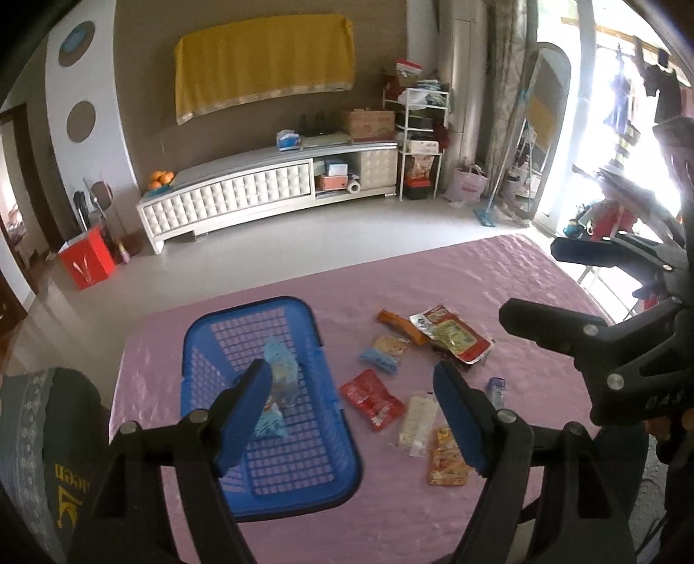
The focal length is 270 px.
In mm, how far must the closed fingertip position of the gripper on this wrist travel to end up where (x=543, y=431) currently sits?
95

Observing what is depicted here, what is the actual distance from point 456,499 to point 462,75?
210.4 centimetres

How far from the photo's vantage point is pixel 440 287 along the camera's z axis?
0.546 m

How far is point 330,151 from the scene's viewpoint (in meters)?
1.433

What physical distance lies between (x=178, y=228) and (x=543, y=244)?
2.421 meters

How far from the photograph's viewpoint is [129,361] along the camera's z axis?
15.72 inches

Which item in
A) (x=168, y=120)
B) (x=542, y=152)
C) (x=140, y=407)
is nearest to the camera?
(x=140, y=407)

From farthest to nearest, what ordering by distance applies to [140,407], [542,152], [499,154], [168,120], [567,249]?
[542,152]
[499,154]
[168,120]
[140,407]
[567,249]

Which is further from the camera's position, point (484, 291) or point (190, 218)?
point (190, 218)

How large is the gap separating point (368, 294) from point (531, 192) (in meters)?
2.300

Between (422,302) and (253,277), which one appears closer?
(422,302)

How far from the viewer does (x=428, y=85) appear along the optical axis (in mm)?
1273

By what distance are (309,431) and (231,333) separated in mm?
180

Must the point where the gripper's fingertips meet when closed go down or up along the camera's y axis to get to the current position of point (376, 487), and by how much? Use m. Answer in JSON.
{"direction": "down", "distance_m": 0.223}

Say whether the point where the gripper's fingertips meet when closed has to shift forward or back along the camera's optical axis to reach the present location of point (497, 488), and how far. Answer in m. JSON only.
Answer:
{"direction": "back", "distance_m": 0.084}

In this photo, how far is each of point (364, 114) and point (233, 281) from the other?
1.253 meters

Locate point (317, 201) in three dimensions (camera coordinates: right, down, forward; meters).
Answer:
(-0.212, -0.573, 1.641)

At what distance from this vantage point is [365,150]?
152.0cm

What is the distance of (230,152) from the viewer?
149.6cm

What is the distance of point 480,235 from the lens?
152.0 centimetres

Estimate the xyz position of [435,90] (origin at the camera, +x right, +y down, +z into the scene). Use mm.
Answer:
(546, -1286, 1283)

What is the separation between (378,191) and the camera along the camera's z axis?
1756 millimetres

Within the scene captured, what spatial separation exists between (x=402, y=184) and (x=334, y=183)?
1.571 feet

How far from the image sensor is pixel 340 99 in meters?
1.479

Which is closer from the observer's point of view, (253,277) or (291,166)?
(253,277)

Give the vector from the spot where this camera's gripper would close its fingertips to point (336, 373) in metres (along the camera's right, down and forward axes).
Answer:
(-0.022, 0.097, 0.279)

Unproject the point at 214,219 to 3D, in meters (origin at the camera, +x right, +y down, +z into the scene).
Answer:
(-0.846, -0.438, 1.453)
